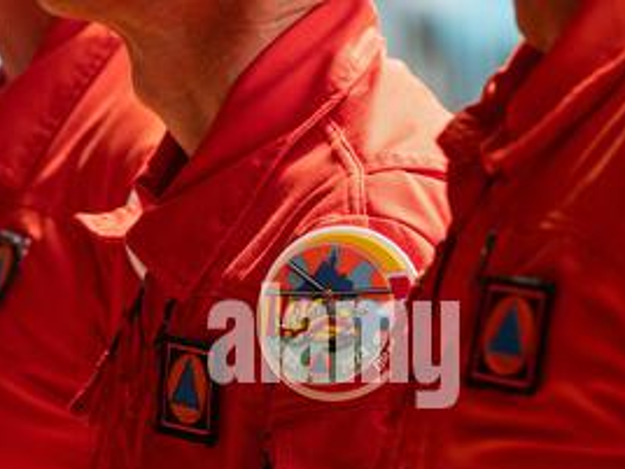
Do you know how wide the circular embroidered patch at [334, 311] is? No need to be exact. 0.1 meters.
